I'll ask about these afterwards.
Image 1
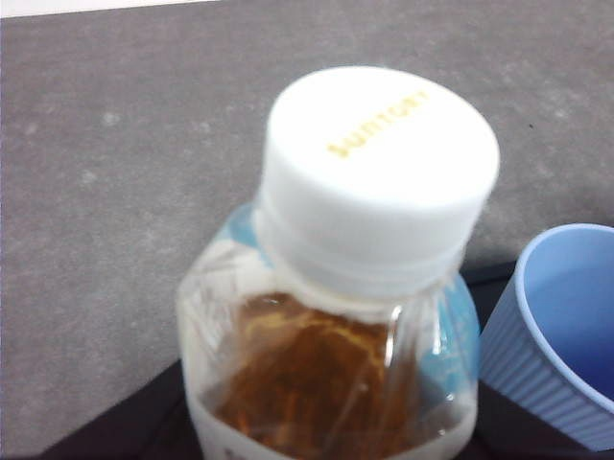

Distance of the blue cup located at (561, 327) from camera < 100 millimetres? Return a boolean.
false
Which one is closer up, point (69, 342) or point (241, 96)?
Closer: point (69, 342)
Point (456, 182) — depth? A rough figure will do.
It's about 296 millimetres away.
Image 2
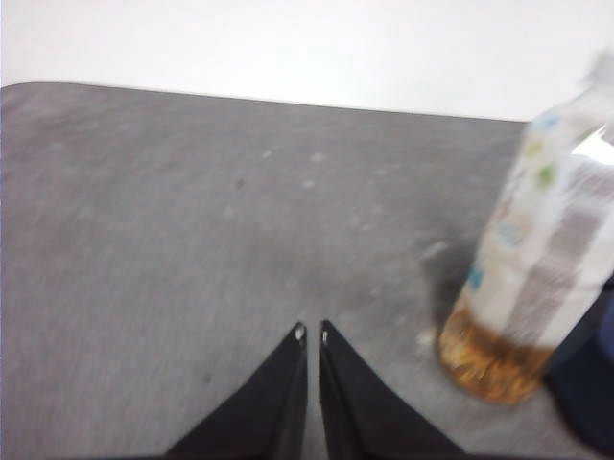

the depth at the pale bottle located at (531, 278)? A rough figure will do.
Roughly 213 millimetres from the viewpoint.
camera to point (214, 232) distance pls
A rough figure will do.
Looks like 391 millimetres.
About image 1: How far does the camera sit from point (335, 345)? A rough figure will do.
150 millimetres from the camera.
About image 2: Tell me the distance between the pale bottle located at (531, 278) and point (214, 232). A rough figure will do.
They're about 265 millimetres apart.
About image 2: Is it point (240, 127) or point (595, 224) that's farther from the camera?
Point (240, 127), by depth.
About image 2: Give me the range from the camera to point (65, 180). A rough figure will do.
I'd estimate 431 millimetres.
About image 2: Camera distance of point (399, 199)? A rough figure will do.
481 millimetres or so.
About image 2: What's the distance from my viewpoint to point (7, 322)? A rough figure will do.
Estimated at 286 millimetres.
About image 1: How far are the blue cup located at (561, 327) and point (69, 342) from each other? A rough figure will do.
Looks like 272 millimetres.
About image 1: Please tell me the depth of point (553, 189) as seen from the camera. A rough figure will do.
Looks like 356 millimetres.
